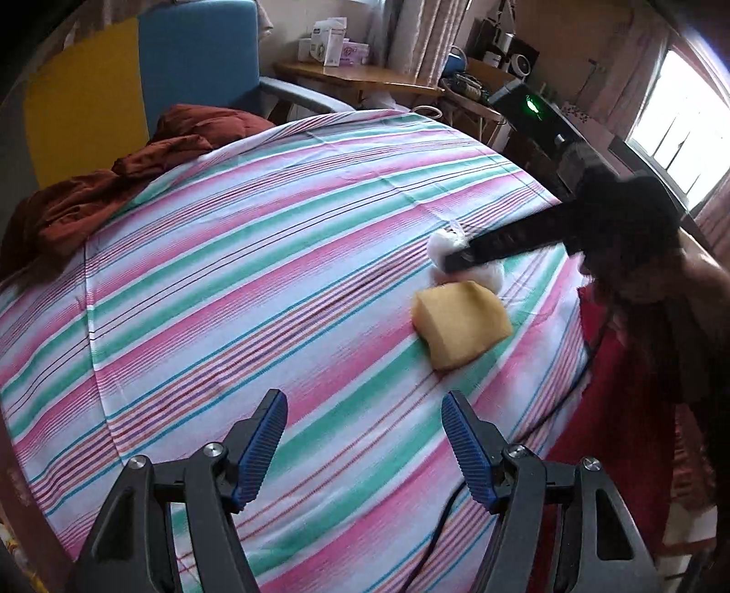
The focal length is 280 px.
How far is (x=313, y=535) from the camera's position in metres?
0.124

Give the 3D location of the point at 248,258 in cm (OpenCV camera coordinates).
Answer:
(-9.8, -5.2, 22.2)

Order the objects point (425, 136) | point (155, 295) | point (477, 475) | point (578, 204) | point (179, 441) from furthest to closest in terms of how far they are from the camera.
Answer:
point (425, 136)
point (155, 295)
point (179, 441)
point (578, 204)
point (477, 475)

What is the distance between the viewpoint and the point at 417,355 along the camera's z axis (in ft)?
0.659

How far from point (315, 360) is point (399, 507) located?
0.111 metres

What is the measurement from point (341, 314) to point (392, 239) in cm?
10.5

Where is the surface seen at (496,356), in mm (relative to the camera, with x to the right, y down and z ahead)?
(110, 30, 213)

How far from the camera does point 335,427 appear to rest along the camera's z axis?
0.536ft

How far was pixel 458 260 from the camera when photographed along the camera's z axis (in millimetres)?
193

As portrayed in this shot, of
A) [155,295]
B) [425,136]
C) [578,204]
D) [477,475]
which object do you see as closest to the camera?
[477,475]

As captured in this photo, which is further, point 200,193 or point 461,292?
point 200,193

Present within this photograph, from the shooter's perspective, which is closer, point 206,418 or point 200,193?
point 206,418

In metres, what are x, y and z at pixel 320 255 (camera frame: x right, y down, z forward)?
(-0.038, -0.056, 0.238)

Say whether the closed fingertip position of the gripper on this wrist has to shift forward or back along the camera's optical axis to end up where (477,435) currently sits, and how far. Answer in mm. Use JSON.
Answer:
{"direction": "back", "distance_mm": 44}

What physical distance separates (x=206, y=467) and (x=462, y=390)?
0.173 meters

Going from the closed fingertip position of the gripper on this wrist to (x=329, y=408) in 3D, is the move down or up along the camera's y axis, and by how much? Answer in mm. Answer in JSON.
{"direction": "down", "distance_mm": 21}

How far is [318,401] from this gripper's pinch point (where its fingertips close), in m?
0.051

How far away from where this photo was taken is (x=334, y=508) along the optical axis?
135 mm

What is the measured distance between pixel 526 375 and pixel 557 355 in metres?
0.057

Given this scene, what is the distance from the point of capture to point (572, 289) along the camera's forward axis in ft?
0.957

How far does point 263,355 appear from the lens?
7.07 inches

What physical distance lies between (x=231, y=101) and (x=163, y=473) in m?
0.954

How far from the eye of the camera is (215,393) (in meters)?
0.158

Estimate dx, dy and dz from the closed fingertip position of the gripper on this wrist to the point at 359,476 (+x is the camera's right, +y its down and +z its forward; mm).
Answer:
(-2, 58, 18)

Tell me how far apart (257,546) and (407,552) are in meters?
0.089

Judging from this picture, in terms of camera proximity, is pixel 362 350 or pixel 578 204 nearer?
pixel 578 204

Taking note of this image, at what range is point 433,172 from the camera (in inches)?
14.66
